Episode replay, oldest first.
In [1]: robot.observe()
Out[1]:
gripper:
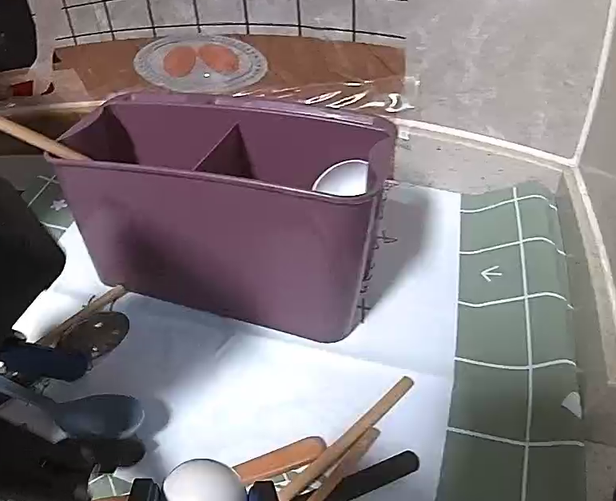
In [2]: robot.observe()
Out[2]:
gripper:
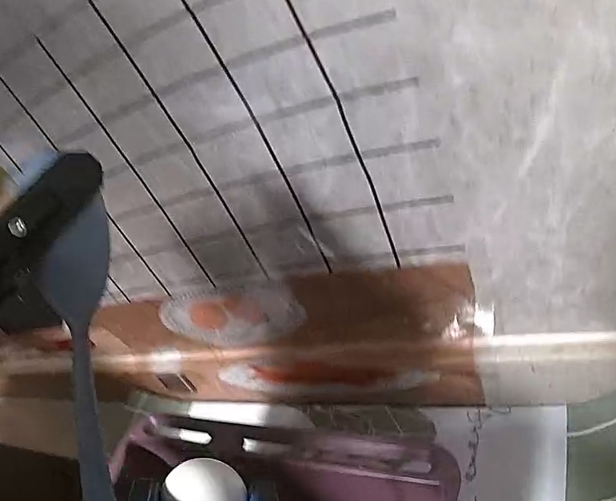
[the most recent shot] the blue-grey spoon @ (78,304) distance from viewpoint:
155 millimeters
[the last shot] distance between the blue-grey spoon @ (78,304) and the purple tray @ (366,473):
137 millimeters
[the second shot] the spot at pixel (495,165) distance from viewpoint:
214 millimeters
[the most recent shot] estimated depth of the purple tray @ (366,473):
195 millimeters
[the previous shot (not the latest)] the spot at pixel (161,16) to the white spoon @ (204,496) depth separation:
263 millimeters
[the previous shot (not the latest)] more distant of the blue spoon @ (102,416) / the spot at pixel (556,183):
the spot at pixel (556,183)
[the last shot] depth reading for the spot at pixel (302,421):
350 millimeters
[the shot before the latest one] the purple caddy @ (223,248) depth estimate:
261 millimeters
